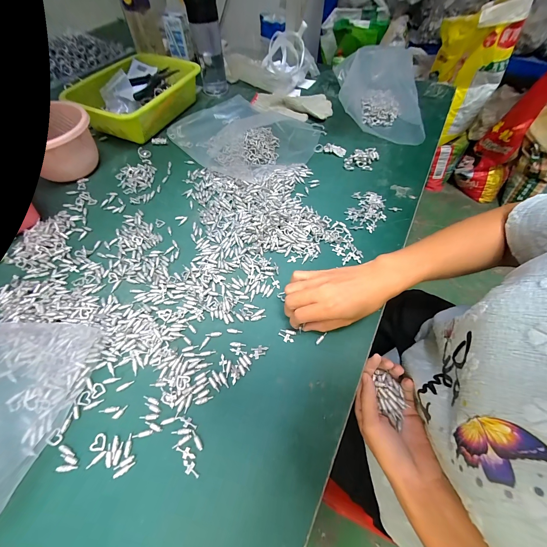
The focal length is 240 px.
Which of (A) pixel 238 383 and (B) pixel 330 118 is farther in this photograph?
(B) pixel 330 118

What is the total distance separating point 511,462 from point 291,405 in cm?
17.5

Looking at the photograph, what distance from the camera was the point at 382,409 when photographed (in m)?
0.275

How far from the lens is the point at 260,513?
225 mm

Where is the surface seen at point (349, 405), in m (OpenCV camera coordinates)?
(0.083, 0.146, 0.269)

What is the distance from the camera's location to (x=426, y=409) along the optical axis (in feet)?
0.752

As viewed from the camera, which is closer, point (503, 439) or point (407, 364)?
point (503, 439)

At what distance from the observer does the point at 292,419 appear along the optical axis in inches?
10.22

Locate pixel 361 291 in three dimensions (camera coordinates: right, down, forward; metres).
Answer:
(0.097, 0.020, 0.267)

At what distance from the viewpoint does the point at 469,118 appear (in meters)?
1.287

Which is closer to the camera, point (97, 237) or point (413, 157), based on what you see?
point (97, 237)

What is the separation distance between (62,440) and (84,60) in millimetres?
1043

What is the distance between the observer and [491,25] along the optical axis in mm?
1014

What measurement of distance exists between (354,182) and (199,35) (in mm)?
551

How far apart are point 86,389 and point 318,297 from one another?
11.22 inches

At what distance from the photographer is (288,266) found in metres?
0.363

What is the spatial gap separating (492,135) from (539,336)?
5.266 ft

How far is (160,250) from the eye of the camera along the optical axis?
383mm

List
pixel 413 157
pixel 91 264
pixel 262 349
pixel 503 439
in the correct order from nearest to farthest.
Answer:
pixel 503 439 < pixel 262 349 < pixel 91 264 < pixel 413 157

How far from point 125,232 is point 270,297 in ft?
0.882

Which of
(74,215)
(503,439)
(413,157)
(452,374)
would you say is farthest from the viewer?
(413,157)

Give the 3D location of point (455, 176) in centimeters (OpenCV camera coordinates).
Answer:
(111.0, -59.1, 148.8)

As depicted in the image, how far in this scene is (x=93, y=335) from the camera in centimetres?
30.6
